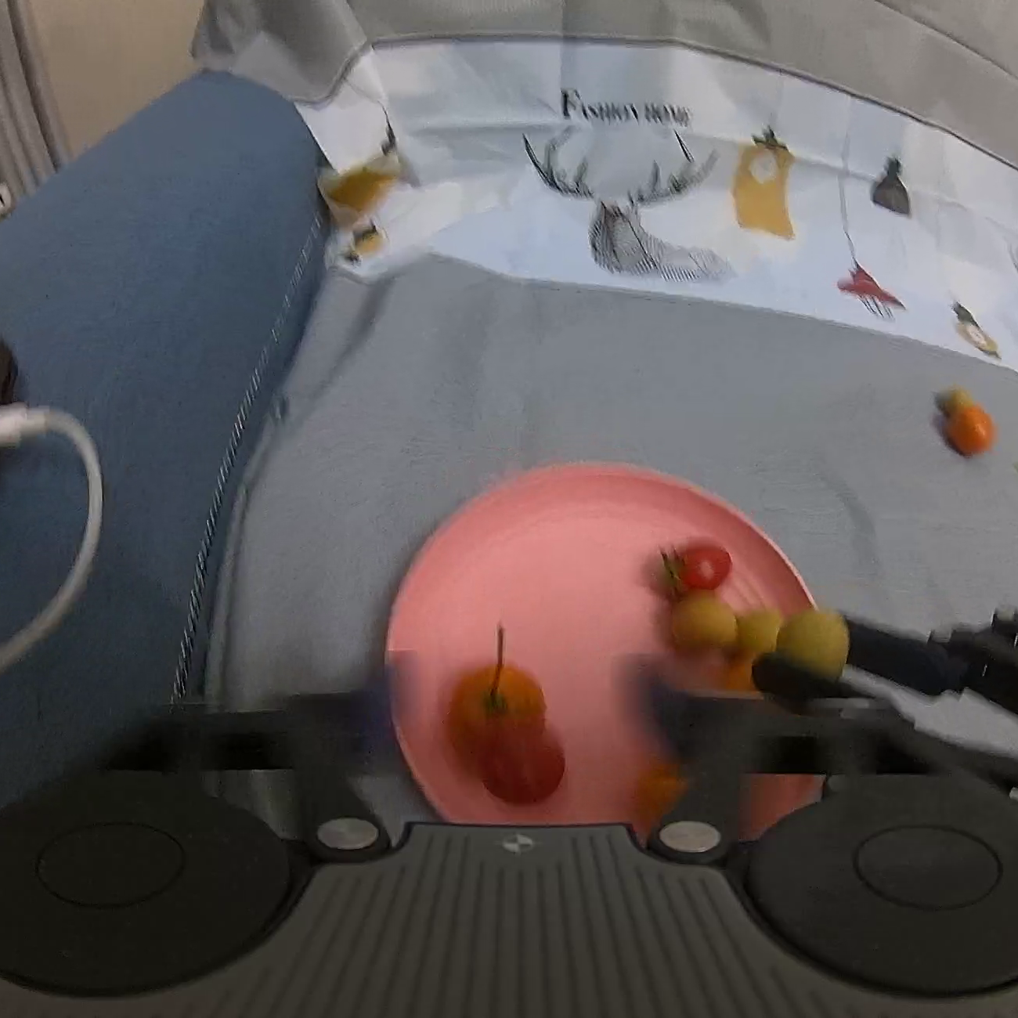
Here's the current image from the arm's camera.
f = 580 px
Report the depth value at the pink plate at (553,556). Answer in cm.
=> 27.7 cm
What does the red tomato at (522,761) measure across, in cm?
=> 3.2 cm
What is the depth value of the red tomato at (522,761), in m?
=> 0.200 m
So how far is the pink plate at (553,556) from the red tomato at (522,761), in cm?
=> 10.5 cm
